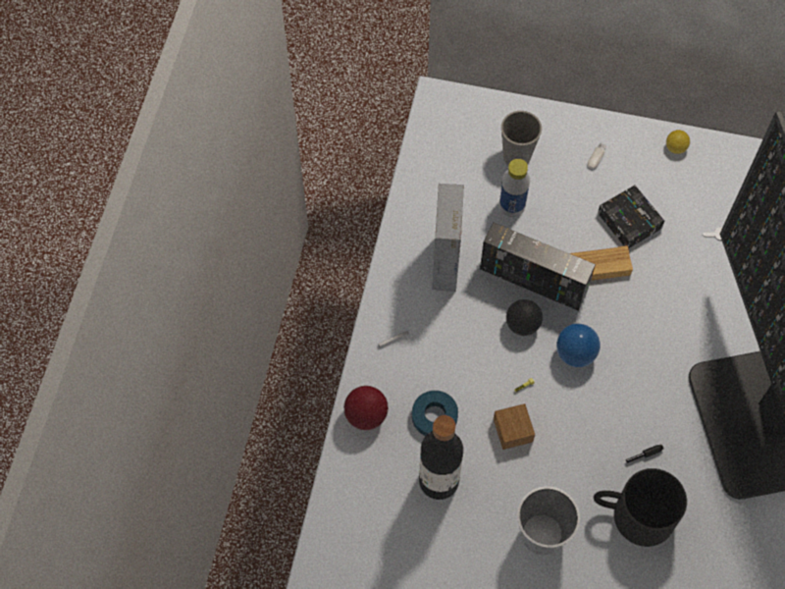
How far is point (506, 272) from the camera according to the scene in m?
2.087

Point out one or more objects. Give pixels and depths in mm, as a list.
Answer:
- box (447, 237): 1951 mm
- ball (366, 407): 1951 mm

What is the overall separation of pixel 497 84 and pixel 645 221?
49.9cm

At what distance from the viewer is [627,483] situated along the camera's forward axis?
6.163 feet

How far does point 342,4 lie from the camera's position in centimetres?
316.0

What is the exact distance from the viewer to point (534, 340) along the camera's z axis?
206.8 centimetres

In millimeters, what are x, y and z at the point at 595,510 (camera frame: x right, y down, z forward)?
(296, 316, 1949)

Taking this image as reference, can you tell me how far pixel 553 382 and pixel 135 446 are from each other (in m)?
0.635

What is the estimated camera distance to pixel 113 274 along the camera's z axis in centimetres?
160.2

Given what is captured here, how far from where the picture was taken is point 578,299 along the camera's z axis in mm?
2057

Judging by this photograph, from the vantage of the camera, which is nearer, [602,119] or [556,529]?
[556,529]

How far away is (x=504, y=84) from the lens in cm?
248.5

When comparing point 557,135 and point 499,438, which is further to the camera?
point 557,135

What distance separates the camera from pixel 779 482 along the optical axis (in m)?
1.957

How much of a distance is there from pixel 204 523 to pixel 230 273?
0.501 meters

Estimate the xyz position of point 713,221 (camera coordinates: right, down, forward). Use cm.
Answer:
(52.1, -11.8, 215.9)

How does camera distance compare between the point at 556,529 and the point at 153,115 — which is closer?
the point at 153,115

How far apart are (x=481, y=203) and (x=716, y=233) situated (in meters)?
0.382
